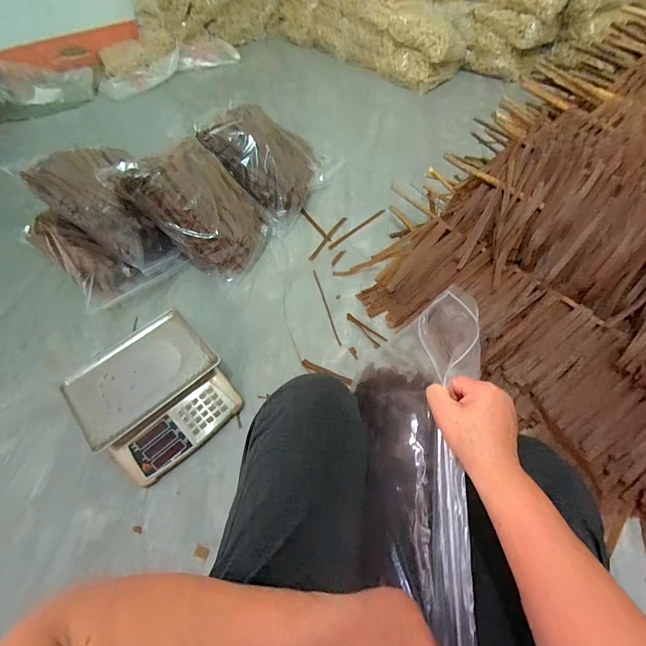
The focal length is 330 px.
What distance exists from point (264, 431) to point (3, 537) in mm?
798

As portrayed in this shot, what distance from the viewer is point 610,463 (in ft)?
2.467

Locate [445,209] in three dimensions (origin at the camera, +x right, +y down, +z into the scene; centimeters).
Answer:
(41.8, -38.9, 113.7)

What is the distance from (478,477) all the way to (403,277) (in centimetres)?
84.1

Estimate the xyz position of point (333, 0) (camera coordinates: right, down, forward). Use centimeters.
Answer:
(6.2, -192.9, 198.9)

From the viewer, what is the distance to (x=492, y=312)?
0.930m

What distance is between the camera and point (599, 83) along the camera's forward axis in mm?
1091

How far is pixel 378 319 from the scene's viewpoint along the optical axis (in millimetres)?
1020

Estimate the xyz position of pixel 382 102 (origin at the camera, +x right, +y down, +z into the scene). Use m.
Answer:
(0.325, -1.209, 1.825)

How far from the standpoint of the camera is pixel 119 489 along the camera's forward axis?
30.63 inches

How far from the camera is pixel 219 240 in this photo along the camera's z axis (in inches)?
42.31

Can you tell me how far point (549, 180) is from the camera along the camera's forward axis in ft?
3.108

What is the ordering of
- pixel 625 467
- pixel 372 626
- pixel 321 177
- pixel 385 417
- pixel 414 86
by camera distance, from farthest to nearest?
pixel 414 86 > pixel 321 177 > pixel 625 467 > pixel 385 417 > pixel 372 626

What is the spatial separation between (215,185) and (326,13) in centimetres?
181.7

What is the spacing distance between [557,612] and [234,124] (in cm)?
139.8

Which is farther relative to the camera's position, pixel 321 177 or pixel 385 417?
pixel 321 177

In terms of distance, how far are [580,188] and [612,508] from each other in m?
0.789

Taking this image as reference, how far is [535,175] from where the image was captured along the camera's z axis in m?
0.971

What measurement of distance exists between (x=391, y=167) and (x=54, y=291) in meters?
1.425

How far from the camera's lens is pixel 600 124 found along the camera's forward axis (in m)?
0.956

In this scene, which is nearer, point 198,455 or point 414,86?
point 198,455

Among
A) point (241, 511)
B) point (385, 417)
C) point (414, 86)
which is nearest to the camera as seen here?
point (241, 511)
